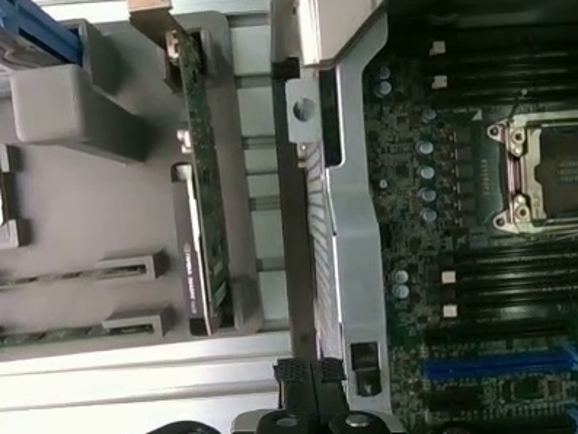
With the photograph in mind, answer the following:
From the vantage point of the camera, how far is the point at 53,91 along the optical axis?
0.22 meters

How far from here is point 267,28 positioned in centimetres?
36.8

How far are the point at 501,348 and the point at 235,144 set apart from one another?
21.1cm

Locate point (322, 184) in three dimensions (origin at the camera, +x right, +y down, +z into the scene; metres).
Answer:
(0.013, -0.013, 0.228)

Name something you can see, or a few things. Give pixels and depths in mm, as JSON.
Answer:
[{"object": "ram", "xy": [40, 283], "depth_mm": 356}, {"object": "case wall", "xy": [322, 141], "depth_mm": 220}, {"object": "upright card", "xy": [200, 214], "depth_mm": 290}, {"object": "grey holder", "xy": [67, 227], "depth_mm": 360}]

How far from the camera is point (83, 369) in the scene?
1.227 feet

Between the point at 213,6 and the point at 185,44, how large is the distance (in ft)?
0.29

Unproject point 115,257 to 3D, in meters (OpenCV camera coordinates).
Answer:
(-0.109, 0.025, 0.361)

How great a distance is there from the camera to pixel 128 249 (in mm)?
361

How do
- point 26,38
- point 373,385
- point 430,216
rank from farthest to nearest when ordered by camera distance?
point 430,216
point 26,38
point 373,385

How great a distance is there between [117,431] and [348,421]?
0.31 metres

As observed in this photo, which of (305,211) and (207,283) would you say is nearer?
(207,283)

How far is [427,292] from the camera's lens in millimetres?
356

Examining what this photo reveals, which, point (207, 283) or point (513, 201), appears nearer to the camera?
point (207, 283)

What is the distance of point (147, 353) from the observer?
0.37 m

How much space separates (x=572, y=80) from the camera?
352 millimetres

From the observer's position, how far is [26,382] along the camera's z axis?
37.4 centimetres
